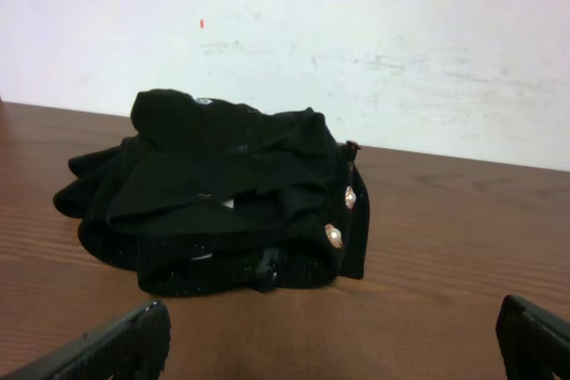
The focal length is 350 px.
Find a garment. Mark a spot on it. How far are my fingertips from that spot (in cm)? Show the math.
Where the fingertips would meet: pixel (323, 314), depth ≈ 9.5 cm
Garment: pixel (207, 202), depth ≈ 29.9 cm
Ahead = object depth - fingertip depth = 29.9 - 9.5 = 20.4 cm
Right of the fingertips ≈ -10.2 cm
Down from the fingertips ≈ -2.4 cm
Distance = √(ahead² + right² + down²) = √(20.4² + (-10.2)² + (-2.4)²) = 22.9 cm
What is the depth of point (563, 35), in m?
0.528
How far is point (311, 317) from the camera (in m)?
0.296
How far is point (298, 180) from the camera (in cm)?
33.9
